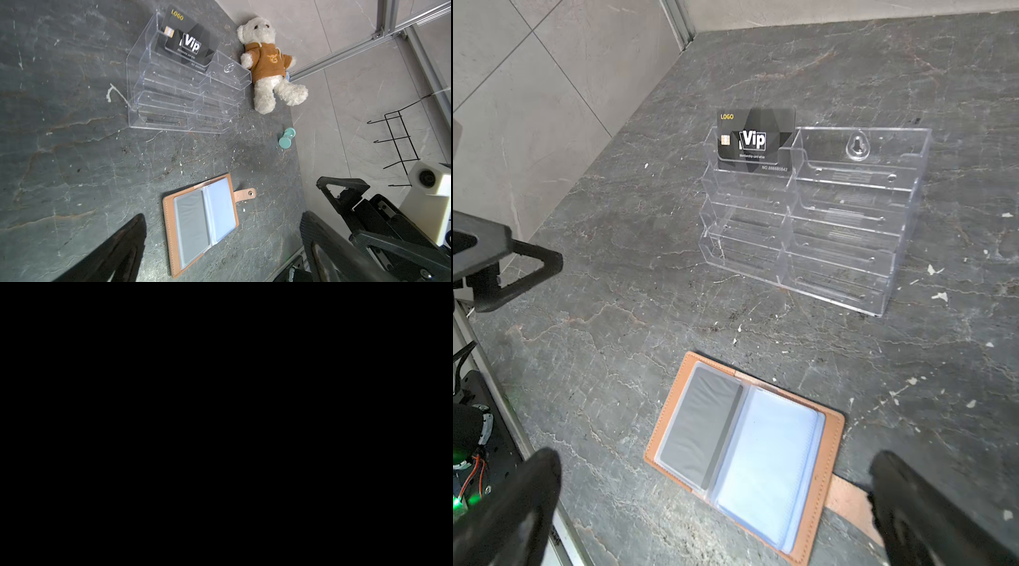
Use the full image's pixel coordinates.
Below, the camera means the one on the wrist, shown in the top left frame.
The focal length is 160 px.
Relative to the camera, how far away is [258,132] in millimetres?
506

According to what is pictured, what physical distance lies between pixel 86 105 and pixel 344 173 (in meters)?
0.85

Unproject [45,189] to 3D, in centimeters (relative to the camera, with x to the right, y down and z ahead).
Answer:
(-17.6, 5.1, 15.4)

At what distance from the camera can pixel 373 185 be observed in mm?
609

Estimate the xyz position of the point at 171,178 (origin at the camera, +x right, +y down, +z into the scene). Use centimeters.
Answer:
(-8.6, 6.6, 25.5)

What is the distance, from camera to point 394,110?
23.69 inches

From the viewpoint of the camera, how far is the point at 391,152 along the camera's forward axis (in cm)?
59.0

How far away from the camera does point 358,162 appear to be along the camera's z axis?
2.131 feet

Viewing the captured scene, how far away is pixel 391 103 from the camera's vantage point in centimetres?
61.0

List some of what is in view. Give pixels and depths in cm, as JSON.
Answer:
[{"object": "dark grey credit card", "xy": [191, 44], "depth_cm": 22.1}, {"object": "empty pale blue sleeve", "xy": [220, 207], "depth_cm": 30.4}]

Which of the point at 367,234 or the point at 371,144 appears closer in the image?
the point at 367,234

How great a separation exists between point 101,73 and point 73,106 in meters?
0.05

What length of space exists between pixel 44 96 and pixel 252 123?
0.43 m

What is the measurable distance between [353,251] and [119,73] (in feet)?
0.95

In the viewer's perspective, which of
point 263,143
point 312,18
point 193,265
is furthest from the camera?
point 312,18

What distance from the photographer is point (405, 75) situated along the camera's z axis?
0.59 m

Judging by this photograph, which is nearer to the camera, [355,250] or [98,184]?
[355,250]

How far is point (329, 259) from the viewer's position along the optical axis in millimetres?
78
